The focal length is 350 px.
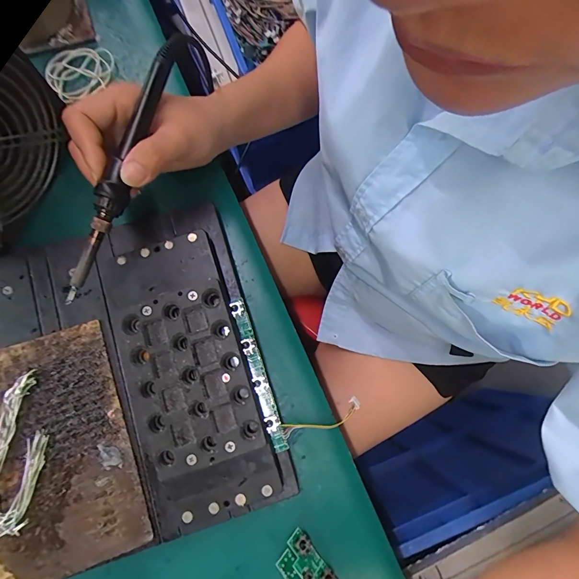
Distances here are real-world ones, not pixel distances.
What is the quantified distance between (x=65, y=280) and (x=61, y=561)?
194 millimetres

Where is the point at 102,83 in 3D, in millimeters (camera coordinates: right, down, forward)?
(-172, -190, 319)

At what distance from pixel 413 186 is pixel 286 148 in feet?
1.75

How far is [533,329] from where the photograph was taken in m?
0.23

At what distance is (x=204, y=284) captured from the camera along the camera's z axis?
264 millimetres

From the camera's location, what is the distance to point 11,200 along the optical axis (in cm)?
27.2

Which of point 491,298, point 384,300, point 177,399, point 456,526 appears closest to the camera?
point 491,298

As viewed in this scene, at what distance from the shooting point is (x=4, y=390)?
0.819 ft

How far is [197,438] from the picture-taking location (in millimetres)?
245

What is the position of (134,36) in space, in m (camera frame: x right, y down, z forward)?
(-0.150, -0.244, 0.334)

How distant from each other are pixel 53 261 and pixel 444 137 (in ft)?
0.98

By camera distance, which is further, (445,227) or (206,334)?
(206,334)

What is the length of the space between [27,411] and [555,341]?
1.188ft

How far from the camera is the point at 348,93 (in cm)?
24.6

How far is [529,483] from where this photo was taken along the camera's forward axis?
1.532ft

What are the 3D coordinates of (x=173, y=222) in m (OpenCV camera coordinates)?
(-0.099, -0.057, 0.295)

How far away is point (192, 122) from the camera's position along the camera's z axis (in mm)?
256

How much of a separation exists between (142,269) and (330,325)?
0.898 feet

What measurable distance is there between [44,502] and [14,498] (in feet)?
0.06

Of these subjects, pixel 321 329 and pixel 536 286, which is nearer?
pixel 536 286

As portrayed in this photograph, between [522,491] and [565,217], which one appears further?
[522,491]

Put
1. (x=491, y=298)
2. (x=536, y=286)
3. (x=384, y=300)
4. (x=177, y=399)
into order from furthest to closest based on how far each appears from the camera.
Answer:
(x=384, y=300) > (x=177, y=399) > (x=491, y=298) > (x=536, y=286)

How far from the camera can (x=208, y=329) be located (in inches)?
10.14
